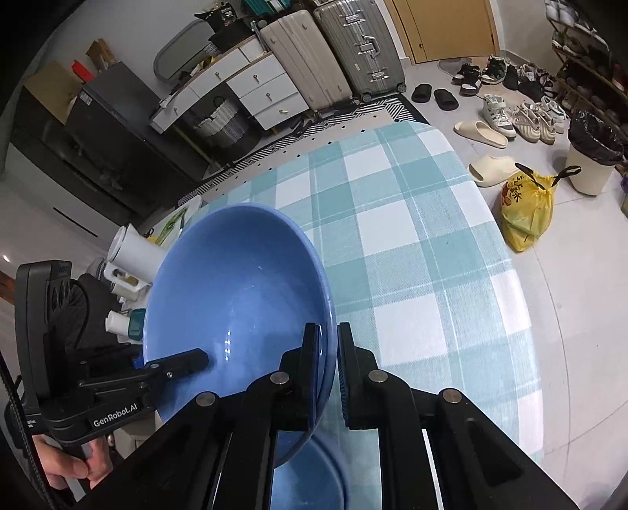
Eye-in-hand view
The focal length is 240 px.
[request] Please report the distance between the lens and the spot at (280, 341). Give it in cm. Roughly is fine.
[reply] 18 cm, roughly.
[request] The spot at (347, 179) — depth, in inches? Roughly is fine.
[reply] It's about 16 in away.
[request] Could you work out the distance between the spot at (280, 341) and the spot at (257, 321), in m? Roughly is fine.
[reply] approx 0.03 m
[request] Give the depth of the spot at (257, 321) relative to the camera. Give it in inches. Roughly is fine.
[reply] That's 8 in.
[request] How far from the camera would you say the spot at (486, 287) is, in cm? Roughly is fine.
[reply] Around 24 cm.
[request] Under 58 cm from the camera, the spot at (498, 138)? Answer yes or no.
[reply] no
